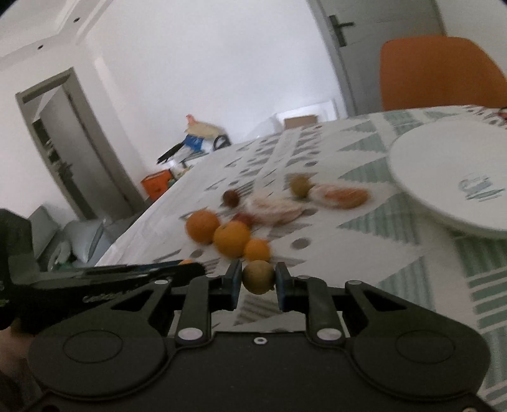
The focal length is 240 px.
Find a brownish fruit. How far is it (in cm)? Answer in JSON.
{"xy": [257, 273], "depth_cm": 12.1}
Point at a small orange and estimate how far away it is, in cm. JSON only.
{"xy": [257, 249], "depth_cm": 20.7}
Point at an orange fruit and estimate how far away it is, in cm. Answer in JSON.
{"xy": [231, 238], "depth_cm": 22.4}
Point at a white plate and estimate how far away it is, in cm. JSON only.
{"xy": [451, 166], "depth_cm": 19.7}
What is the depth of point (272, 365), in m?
0.046
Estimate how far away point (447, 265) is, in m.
0.131
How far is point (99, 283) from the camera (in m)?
0.108
